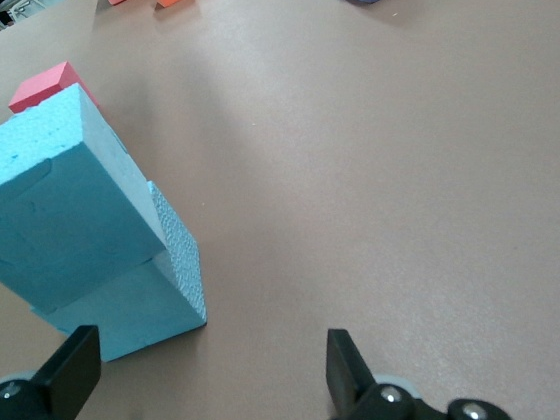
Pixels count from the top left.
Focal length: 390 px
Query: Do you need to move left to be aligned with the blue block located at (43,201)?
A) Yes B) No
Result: A)
